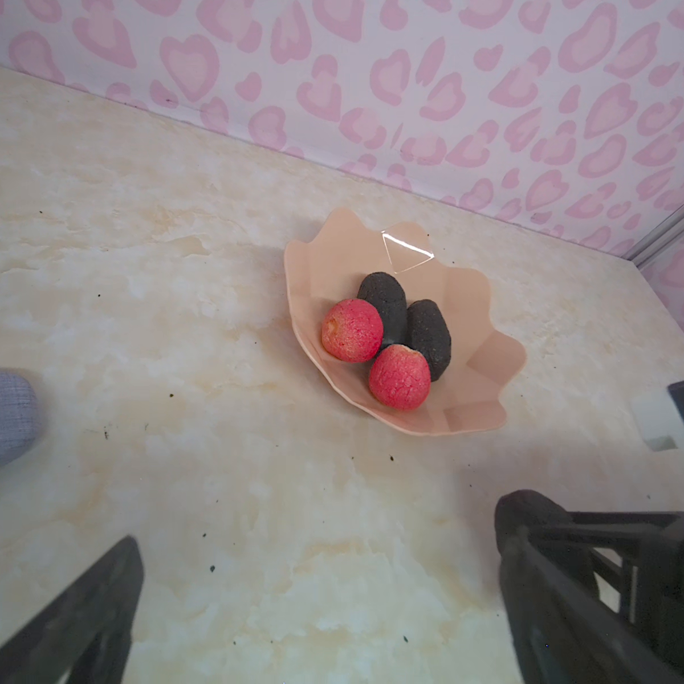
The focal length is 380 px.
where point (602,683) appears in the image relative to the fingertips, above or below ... below
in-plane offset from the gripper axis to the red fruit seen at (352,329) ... right 0.032 metres and down 0.050 metres
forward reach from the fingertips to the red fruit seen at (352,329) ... 0.234 metres
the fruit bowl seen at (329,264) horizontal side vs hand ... right
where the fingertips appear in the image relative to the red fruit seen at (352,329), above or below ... below
